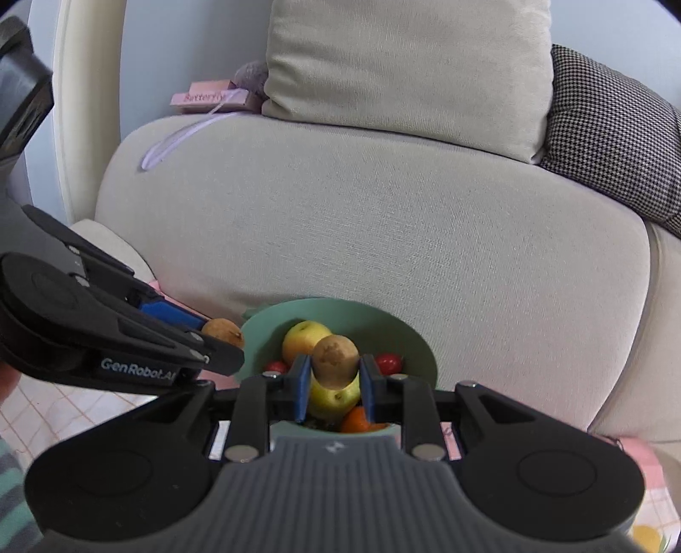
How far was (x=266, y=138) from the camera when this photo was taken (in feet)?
1.297

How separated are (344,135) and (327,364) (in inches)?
12.90

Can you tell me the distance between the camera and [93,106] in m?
1.190

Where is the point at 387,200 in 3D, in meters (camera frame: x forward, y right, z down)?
(0.348, 0.059, -0.095)

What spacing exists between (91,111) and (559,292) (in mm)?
2124

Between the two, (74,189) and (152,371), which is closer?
(152,371)

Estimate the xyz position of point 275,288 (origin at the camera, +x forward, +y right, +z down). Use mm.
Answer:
(400, -77, 5)

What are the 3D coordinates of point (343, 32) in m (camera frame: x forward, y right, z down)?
(0.324, 0.010, -0.334)

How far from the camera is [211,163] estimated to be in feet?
1.349

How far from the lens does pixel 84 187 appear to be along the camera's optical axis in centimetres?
138.9

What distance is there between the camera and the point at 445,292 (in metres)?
0.341

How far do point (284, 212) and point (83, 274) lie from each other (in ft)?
0.978

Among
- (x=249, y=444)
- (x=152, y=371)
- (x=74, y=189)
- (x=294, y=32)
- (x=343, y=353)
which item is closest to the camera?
(x=249, y=444)

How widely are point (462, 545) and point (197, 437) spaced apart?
0.062 m

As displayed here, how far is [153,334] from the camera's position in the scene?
0.091 m

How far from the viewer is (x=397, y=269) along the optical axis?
353 millimetres

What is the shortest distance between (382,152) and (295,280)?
18.8 centimetres

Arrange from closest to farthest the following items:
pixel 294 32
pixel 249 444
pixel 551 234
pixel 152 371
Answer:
pixel 249 444 < pixel 152 371 < pixel 551 234 < pixel 294 32

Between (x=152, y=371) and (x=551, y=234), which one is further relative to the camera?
(x=551, y=234)

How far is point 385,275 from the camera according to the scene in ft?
1.172

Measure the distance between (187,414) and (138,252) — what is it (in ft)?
1.767

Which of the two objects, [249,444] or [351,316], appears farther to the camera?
[351,316]

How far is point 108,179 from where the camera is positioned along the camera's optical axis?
488mm
